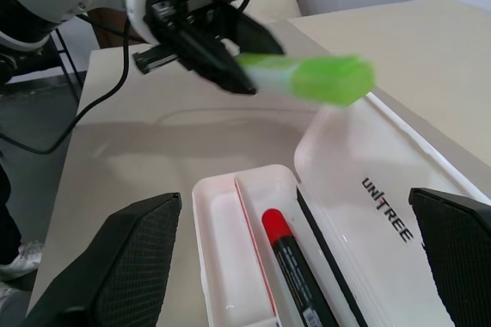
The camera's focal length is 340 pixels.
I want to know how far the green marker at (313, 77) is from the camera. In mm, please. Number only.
166
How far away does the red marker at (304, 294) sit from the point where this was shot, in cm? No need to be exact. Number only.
20
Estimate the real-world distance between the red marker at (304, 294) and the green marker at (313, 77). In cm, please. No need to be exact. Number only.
12
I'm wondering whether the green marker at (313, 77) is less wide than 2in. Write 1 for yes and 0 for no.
1
